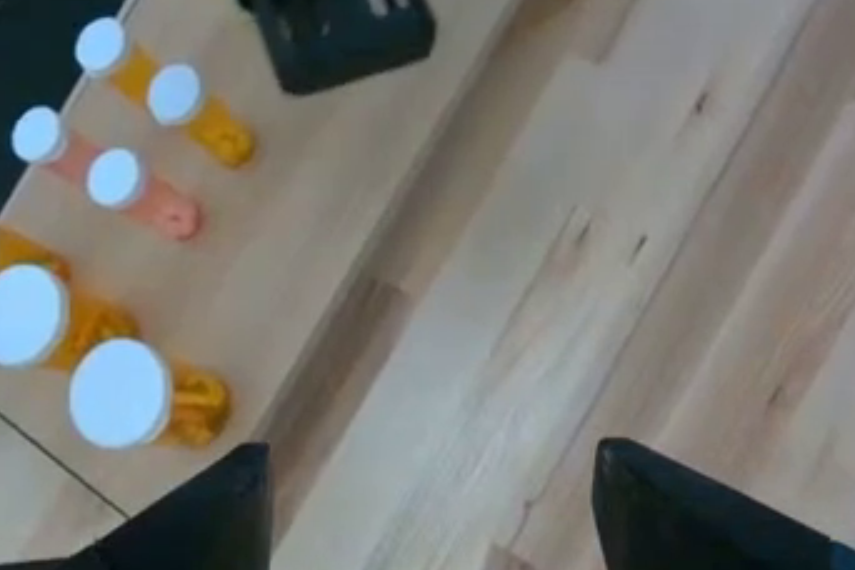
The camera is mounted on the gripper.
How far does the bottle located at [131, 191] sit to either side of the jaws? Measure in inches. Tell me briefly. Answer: Looks like 4.3 inches to the left.
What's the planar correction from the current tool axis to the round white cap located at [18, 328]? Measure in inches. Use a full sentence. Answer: It's 6.3 inches to the left and 2.4 inches down in the gripper's frame.
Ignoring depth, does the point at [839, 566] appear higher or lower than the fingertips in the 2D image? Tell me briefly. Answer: In the 2D image, the point at [839, 566] appears lower than the fingertips.
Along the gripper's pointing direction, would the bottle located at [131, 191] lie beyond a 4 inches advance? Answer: Yep
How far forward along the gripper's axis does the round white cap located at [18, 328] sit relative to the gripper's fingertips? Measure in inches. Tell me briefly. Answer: Approx. 9.3 inches.
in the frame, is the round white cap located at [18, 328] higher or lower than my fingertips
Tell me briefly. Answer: In the frame, the round white cap located at [18, 328] appears higher than the fingertips.
